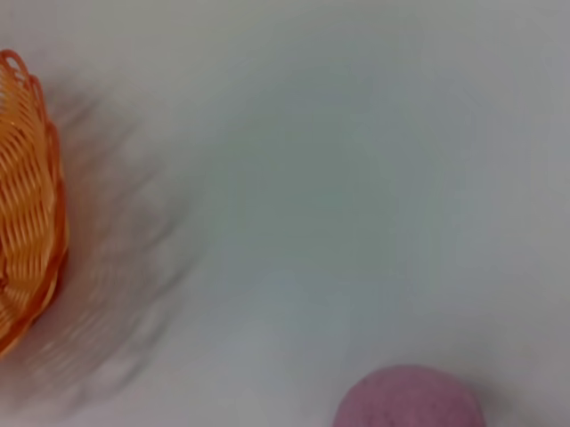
| pixel (65, 243) z distance from camera | 250mm |
| distance camera to pixel (36, 180) | 265mm |
| camera-nearest of pixel (339, 250) and pixel (431, 36) | pixel (339, 250) |
